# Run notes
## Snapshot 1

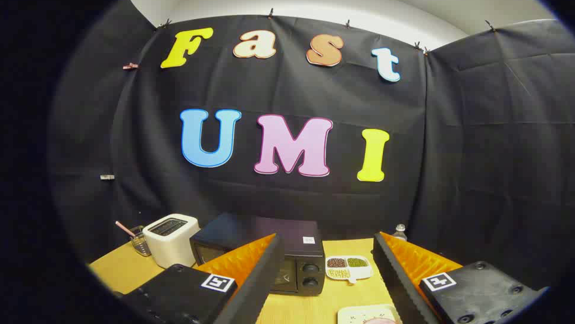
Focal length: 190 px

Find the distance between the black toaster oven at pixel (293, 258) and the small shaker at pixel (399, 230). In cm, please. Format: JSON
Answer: {"result_cm": 37.5}
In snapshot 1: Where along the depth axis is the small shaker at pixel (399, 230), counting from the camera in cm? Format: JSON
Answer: {"result_cm": 51.8}
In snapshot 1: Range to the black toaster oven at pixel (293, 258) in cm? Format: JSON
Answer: {"result_cm": 37.6}
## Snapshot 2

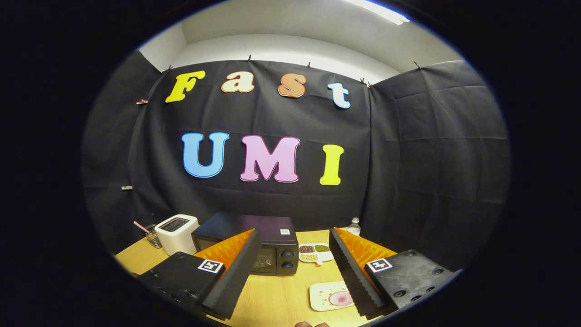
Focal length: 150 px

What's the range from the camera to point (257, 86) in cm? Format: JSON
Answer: {"result_cm": 85.4}
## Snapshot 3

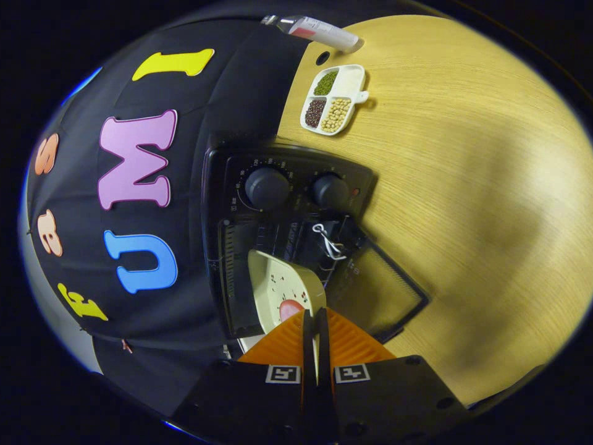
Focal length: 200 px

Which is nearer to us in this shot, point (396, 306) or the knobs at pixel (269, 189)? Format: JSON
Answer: {"result": "knobs at pixel (269, 189)"}
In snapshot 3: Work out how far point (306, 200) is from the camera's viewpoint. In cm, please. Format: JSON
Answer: {"result_cm": 19.2}
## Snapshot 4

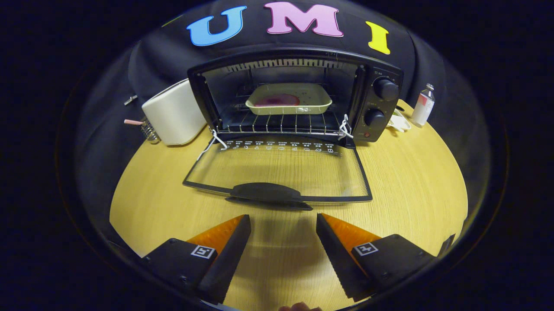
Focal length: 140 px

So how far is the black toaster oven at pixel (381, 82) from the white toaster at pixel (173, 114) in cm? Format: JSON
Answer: {"result_cm": 38.4}
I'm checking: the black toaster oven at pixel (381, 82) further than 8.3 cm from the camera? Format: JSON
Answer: {"result": true}
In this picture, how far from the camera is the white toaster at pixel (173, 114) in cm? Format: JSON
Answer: {"result_cm": 22.4}
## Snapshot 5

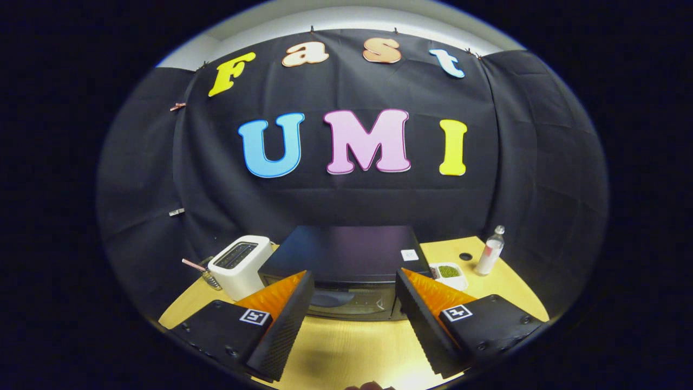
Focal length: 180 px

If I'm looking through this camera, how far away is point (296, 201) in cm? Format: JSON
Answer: {"result_cm": 76.8}
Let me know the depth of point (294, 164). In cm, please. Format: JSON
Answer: {"result_cm": 72.0}
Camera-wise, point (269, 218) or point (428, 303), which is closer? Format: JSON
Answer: {"result": "point (428, 303)"}
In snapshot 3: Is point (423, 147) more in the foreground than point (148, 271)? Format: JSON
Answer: {"result": true}
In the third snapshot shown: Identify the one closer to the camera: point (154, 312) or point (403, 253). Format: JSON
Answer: {"result": "point (403, 253)"}
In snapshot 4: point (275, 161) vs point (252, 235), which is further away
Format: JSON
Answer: {"result": "point (275, 161)"}
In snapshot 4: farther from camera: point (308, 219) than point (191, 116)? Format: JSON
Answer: {"result": false}
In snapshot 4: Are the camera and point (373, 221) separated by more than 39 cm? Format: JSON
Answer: {"result": false}
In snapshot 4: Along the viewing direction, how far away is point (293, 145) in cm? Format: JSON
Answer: {"result_cm": 26.7}
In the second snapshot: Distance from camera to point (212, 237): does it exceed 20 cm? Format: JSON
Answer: {"result": true}
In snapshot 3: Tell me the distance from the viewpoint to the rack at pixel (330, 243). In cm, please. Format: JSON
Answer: {"result_cm": 23.8}
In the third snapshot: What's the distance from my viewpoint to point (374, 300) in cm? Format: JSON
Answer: {"result_cm": 24.5}
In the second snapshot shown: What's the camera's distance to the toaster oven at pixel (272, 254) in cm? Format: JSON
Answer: {"result_cm": 35.1}
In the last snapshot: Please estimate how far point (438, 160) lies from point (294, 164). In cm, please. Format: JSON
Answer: {"result_cm": 65.5}
